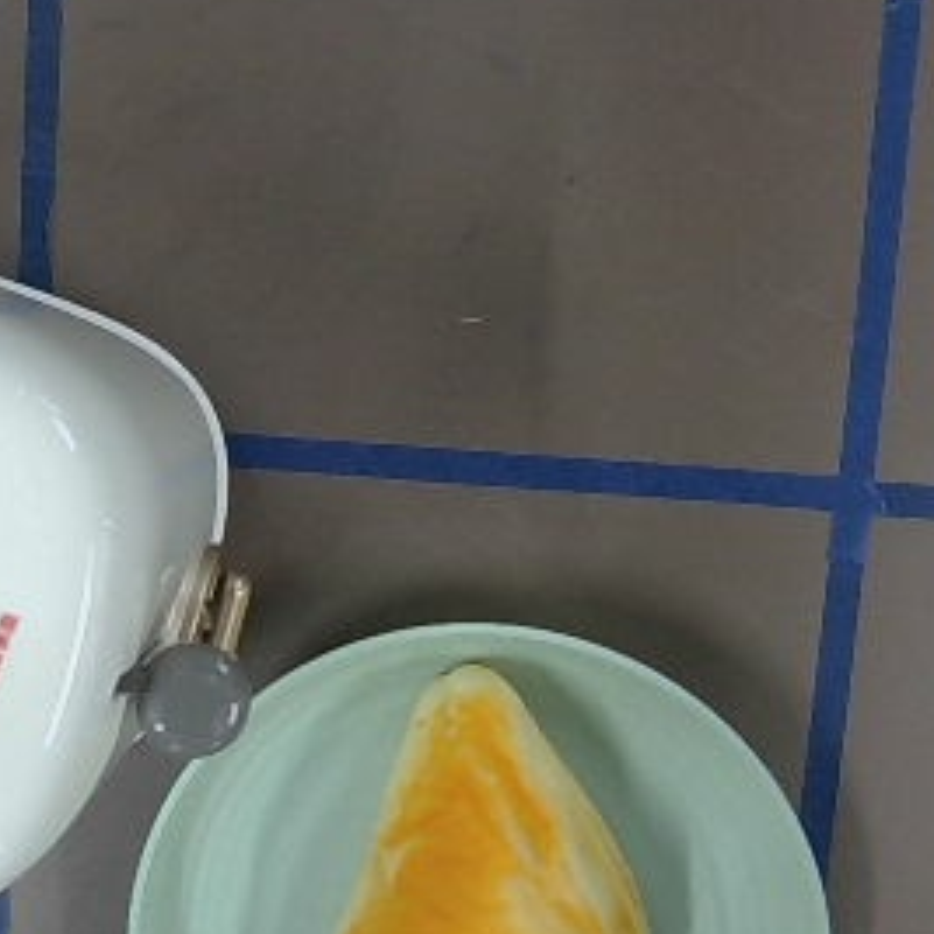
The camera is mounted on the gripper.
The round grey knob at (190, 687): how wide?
about 2.3 cm

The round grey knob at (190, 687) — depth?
about 33.7 cm

